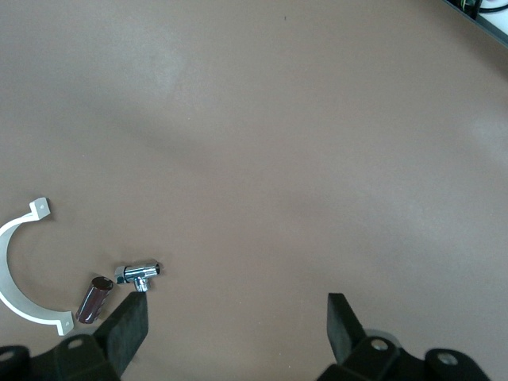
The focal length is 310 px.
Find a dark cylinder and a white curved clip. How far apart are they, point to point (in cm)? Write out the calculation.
Dark cylinder: pixel (94, 299), depth: about 42.6 cm
White curved clip: pixel (7, 287), depth: about 44.2 cm
Gap across the image: about 13.5 cm
Depth gap = 44.2 - 42.6 = 1.6 cm
Distance = sqrt(gap across the image^2 + depth gap^2) = sqrt(13.5^2 + 1.6^2) = 13.6 cm
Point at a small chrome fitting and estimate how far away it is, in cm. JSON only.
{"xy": [138, 274], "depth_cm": 42.3}
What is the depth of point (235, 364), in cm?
46.5
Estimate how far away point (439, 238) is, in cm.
42.2
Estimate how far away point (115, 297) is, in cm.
45.1
